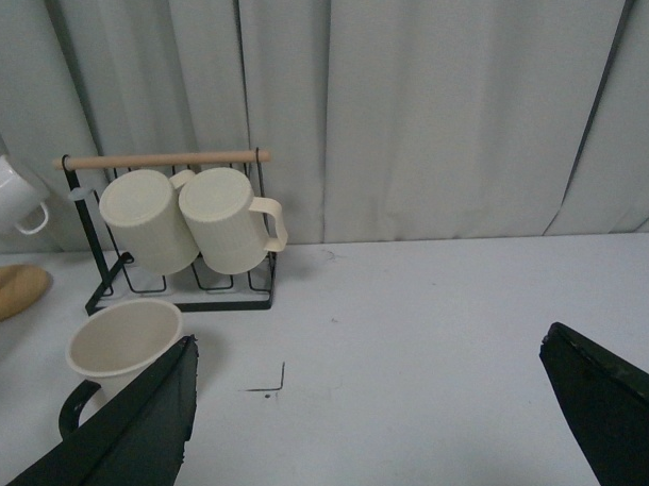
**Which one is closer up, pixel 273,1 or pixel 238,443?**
Pixel 238,443.

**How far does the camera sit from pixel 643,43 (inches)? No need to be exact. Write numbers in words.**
Eighteen inches.

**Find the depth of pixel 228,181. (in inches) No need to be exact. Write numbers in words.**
Seventeen inches.

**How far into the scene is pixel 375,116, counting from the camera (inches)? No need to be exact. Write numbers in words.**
Twenty inches.

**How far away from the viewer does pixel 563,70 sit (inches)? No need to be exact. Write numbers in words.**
Nineteen inches.

